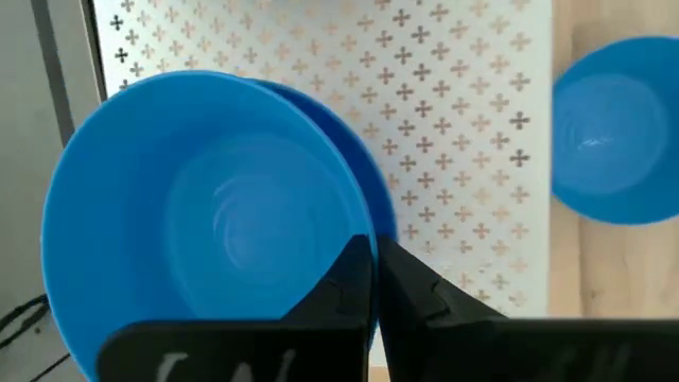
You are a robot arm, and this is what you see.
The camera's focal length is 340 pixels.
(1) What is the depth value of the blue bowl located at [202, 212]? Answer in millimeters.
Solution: It's about 152 mm away.
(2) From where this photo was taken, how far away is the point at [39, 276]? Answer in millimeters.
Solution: Roughly 1457 mm from the viewpoint.
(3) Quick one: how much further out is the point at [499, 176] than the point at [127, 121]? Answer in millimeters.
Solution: I'd say 34 mm.
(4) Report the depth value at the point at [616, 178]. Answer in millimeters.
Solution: 260 mm, roughly.
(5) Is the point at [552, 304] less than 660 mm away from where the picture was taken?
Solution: yes
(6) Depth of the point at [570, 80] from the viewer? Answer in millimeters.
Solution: About 245 mm.
